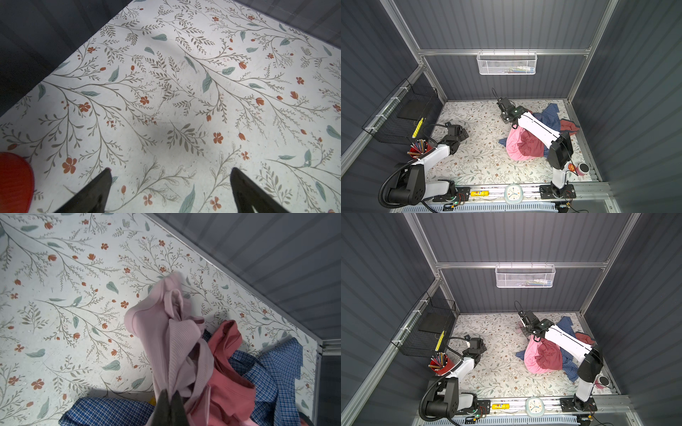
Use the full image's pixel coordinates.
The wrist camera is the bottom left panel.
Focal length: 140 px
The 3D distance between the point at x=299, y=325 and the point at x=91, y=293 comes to 648 millimetres.
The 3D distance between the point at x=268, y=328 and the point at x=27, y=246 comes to 633 millimetres.
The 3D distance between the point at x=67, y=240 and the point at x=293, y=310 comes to 682 millimetres.
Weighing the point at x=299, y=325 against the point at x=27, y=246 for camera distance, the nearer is the point at x=27, y=246.
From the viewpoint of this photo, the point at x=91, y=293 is 296 millimetres away.
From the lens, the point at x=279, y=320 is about 443 millimetres away.
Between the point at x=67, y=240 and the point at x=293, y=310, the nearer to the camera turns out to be the point at x=67, y=240.
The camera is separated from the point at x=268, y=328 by 423 millimetres.
